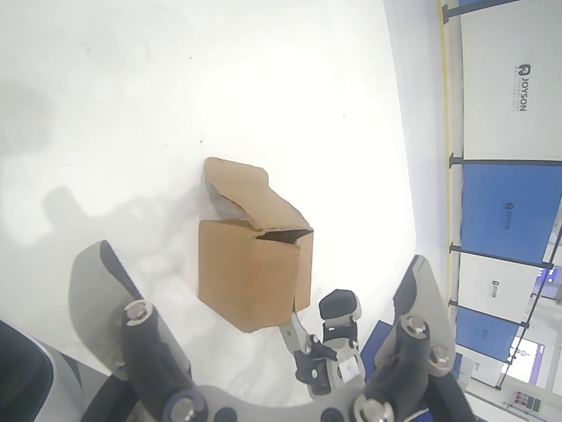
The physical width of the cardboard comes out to 0.11 meters.
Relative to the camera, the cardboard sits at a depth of 0.20 meters.
